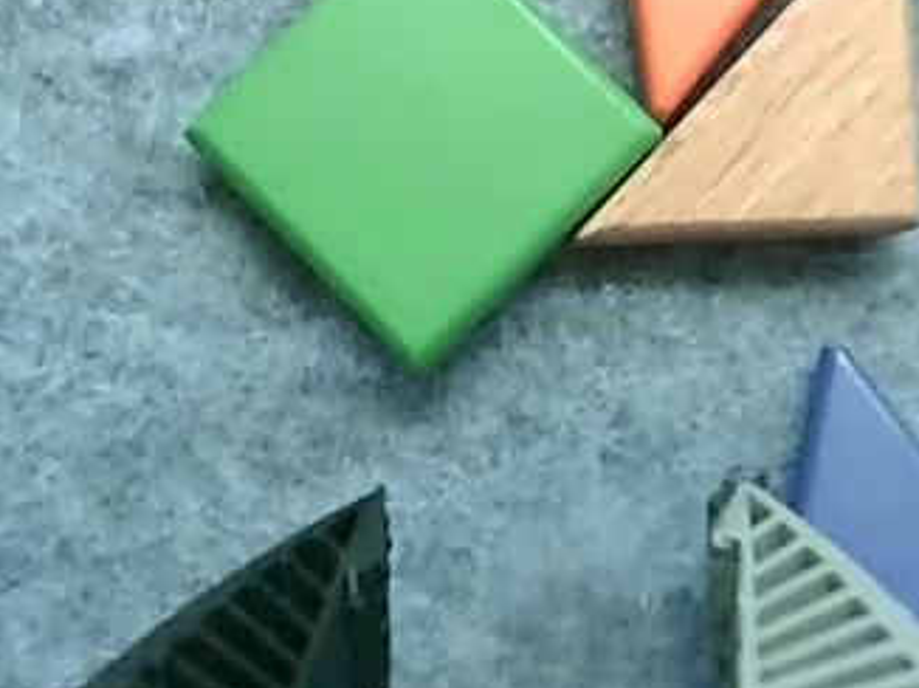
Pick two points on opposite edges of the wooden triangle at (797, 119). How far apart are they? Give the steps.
Real size ≈ 2.4 cm
Endpoints: (736, 63), (910, 223)
Apparent size = √((910 − 736)² + (223 − 63)²) = 236 px
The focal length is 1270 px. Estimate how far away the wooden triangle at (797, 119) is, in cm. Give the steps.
Depth = focal length × real size ÷ apparent size = 1270 × 2.4 ÷ 236 = 12.9 cm
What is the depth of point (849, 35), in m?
0.128
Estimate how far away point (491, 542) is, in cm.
13.4
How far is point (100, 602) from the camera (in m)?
0.134
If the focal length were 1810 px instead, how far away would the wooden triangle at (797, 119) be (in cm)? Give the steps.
Depth = focal length × real size ÷ apparent size = 1810 × 2.4 ÷ 236 = 18.4 cm
